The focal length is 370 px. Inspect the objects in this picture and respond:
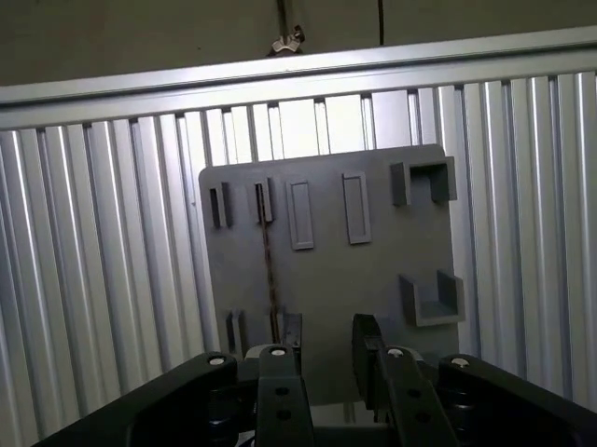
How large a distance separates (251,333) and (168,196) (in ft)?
0.451

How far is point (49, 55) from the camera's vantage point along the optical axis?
0.731 metres

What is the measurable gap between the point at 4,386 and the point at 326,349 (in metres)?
0.290

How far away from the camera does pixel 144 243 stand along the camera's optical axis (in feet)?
1.041

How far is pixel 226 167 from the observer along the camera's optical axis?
12.09 inches

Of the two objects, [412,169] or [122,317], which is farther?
[122,317]

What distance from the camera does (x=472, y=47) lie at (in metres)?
0.305

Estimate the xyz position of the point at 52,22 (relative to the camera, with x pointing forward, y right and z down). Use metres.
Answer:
(0.729, -0.493, -0.410)

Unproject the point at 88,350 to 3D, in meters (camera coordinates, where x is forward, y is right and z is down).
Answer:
(0.325, -0.188, 0.110)

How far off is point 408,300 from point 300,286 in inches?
3.48

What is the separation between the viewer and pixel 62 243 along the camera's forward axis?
0.321 m

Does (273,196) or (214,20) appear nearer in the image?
(273,196)

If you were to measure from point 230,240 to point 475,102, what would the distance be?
237 mm

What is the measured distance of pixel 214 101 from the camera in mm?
309

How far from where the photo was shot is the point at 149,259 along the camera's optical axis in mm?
321

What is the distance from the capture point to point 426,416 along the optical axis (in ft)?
0.253

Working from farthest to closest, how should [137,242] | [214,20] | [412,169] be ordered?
[214,20]
[137,242]
[412,169]

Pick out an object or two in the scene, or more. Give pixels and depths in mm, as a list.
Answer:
- ram [270, 260]: 311 mm
